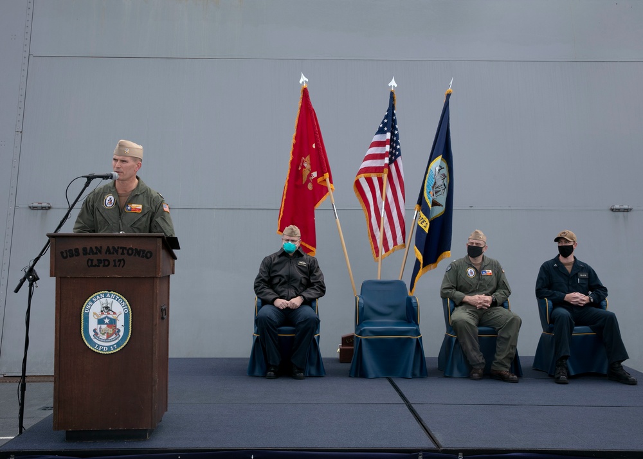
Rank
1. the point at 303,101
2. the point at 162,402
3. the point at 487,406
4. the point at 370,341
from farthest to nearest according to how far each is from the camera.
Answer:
the point at 303,101
the point at 370,341
the point at 487,406
the point at 162,402

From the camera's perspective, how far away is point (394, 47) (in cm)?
589

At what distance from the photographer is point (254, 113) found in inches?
227

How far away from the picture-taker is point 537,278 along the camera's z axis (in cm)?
505

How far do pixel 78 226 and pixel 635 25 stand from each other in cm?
613

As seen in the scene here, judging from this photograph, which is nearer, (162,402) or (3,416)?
(162,402)

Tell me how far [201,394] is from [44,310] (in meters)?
2.76

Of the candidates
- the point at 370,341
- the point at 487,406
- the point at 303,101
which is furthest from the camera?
the point at 303,101

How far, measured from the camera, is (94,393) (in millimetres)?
2518

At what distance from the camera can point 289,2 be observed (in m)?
5.88

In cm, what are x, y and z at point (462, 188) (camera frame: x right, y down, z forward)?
(153, -44, 573)

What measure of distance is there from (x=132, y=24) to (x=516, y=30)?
13.9 feet

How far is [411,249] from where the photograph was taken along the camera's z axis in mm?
5625

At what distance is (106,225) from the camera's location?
3.11 metres

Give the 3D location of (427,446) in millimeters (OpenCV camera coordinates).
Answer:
(504, 1028, 2504)

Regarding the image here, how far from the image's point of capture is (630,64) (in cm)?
588

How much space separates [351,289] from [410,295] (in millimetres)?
948

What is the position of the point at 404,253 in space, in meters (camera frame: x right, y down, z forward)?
(0.87, 0.25, 5.55)

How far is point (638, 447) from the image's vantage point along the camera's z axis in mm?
2535

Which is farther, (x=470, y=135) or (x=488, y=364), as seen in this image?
(x=470, y=135)

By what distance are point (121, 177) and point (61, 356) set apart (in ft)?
3.54

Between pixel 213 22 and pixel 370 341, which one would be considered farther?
pixel 213 22

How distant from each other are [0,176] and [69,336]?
153 inches
